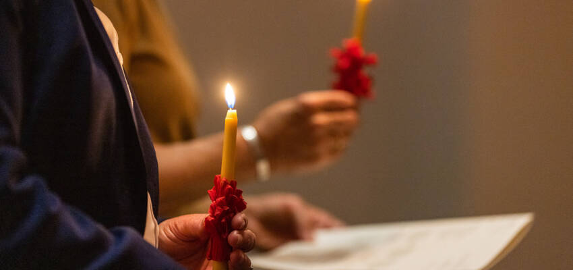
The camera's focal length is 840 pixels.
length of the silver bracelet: 6.3 centimeters
